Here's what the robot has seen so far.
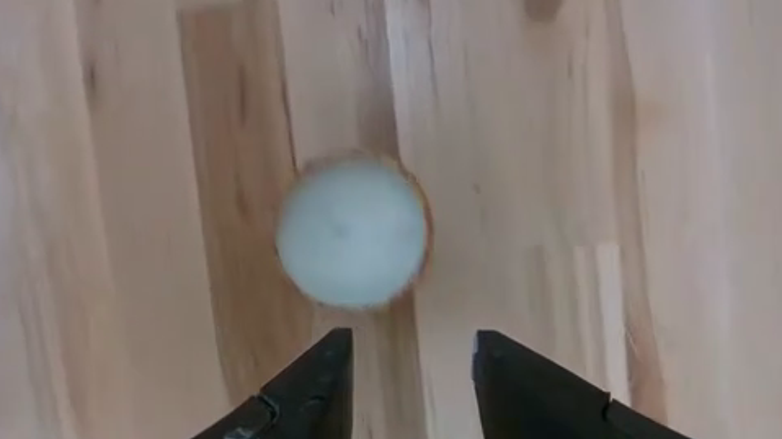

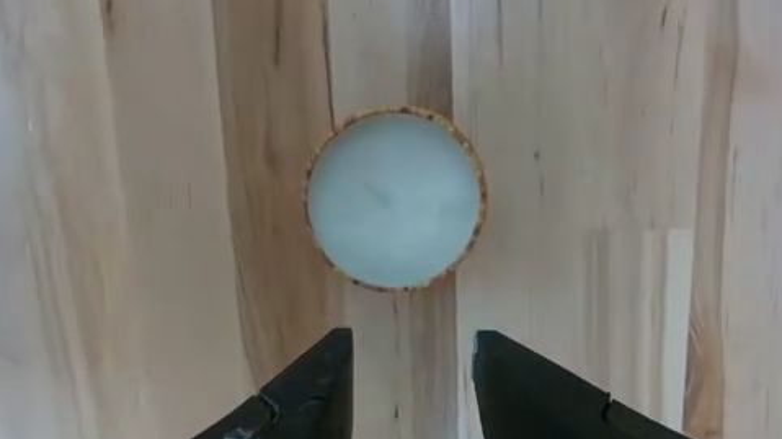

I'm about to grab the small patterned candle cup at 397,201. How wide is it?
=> ~5.8 centimetres
